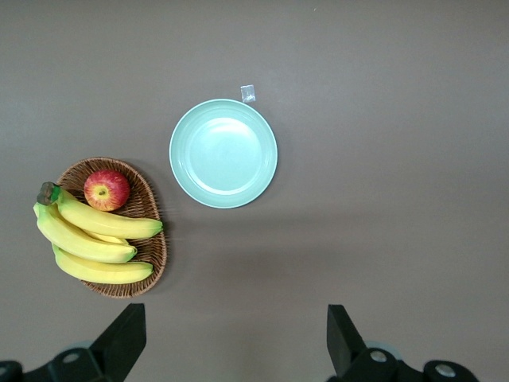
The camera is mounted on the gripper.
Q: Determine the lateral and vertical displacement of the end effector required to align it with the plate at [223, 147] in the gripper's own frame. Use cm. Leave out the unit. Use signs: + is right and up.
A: [-5.2, 11.3]
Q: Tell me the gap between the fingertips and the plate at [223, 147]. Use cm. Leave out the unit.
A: 44.3
